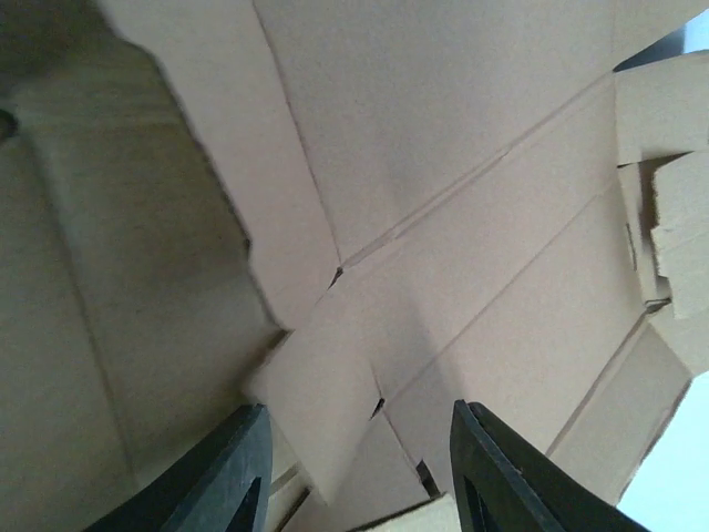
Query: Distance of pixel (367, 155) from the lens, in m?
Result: Around 0.109 metres.
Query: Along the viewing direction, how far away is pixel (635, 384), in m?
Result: Around 0.236 metres.
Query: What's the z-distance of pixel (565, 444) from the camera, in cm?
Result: Around 21.0 centimetres.
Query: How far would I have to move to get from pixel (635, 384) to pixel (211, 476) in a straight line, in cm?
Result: Around 24.8 centimetres.
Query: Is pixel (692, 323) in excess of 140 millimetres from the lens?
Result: Yep.
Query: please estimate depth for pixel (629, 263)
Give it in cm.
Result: Around 24.1 centimetres.
